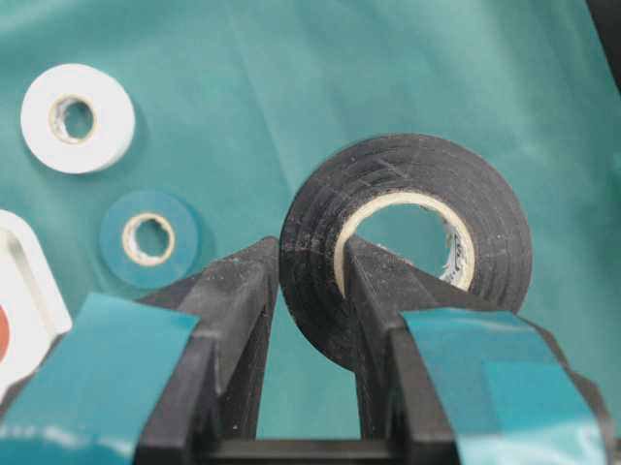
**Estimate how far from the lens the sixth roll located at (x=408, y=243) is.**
18.0 in

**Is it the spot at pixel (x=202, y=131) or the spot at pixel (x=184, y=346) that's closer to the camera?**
the spot at pixel (x=184, y=346)

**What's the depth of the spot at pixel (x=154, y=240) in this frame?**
18.4 in

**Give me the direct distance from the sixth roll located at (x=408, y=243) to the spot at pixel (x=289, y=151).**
4.4 in

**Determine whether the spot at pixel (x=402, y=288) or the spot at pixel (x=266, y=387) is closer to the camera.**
the spot at pixel (x=402, y=288)

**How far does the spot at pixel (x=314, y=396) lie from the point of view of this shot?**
18.5 in

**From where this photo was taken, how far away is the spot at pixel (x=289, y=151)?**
18.0 in

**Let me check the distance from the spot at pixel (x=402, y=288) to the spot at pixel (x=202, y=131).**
14.4 in

